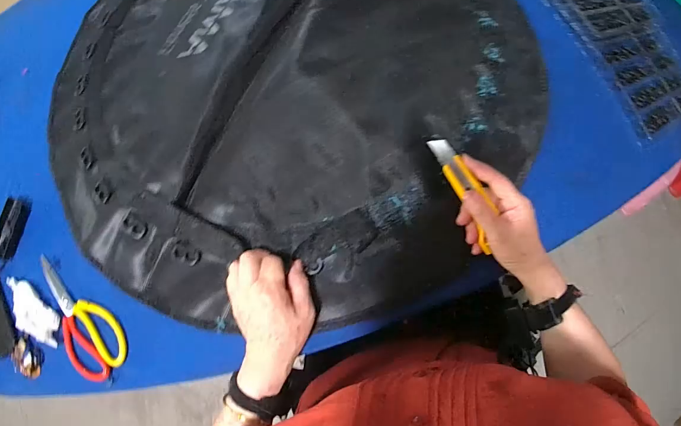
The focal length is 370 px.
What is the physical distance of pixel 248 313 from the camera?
0.39 m

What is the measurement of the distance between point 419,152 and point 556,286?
254mm

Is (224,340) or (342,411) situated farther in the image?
(224,340)

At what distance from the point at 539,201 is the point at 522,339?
0.20 m

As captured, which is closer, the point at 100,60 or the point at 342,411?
the point at 342,411

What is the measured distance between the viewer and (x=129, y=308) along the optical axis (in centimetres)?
42.3

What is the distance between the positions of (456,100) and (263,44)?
0.31 meters

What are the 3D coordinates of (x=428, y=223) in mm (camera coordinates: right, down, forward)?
(113, 15, 459)

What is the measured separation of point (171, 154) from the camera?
0.46m

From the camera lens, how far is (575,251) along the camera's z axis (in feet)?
3.96

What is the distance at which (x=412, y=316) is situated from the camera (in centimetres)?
45.5

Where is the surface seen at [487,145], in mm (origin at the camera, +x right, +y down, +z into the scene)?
(214, -92, 490)

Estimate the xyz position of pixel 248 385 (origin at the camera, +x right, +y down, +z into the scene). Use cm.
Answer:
(-10.1, 20.0, 37.7)

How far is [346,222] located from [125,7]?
23.38 inches

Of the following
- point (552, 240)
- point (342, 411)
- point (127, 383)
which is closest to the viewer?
point (342, 411)

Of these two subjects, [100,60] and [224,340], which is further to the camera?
[100,60]

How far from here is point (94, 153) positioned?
46.6cm

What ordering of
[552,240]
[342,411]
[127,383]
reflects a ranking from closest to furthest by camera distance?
[342,411]
[127,383]
[552,240]

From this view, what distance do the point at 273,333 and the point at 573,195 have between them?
460 millimetres

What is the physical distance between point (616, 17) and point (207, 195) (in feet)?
2.76

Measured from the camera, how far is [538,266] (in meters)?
0.38

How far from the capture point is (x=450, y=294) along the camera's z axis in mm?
453

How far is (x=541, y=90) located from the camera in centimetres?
49.9
